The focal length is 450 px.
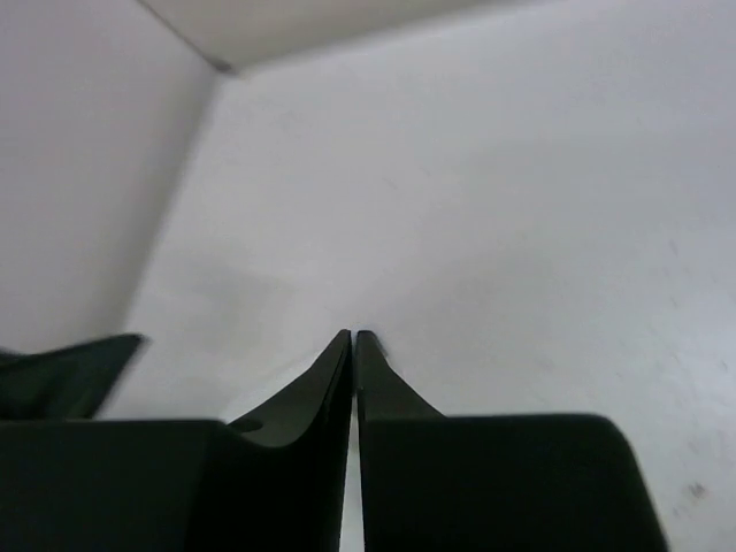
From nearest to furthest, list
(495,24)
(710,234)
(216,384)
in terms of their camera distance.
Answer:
(710,234), (495,24), (216,384)

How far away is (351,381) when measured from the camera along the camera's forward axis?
0.100m

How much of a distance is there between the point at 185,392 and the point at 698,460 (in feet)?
1.620

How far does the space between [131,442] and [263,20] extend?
761mm

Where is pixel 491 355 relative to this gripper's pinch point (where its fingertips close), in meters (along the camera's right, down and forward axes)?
(0.100, 0.040, 0.202)

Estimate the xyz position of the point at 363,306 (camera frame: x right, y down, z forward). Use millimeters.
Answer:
(-6, 25, 431)

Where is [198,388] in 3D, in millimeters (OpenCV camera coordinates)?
(-199, 125, 523)

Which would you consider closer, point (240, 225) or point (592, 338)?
point (592, 338)

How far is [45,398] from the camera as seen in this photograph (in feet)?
0.937

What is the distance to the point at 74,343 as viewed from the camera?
711 mm

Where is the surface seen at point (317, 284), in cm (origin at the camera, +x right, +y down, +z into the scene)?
(-5.4, 0.5, 47.1)

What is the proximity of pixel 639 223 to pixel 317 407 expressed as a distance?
320mm

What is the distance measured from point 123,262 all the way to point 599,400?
728 millimetres

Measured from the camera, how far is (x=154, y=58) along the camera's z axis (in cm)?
75.4

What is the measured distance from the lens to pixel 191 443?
0.033m

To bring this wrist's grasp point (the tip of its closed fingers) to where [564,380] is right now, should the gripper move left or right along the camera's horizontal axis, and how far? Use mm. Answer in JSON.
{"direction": "right", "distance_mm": 142}

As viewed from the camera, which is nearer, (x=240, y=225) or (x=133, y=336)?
(x=133, y=336)

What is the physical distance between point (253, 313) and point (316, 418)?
449 mm

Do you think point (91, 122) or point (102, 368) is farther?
point (91, 122)

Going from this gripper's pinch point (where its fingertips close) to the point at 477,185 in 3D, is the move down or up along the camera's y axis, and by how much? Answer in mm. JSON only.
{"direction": "up", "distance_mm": 104}

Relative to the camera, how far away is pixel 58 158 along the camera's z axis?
65.7 centimetres

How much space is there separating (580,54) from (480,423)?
447 millimetres

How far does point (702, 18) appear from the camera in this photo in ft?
1.126

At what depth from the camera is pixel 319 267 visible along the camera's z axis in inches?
18.79

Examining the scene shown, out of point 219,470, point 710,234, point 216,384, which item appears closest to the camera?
point 219,470

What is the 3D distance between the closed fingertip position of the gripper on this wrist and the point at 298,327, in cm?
32.8

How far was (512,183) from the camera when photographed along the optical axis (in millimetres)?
387
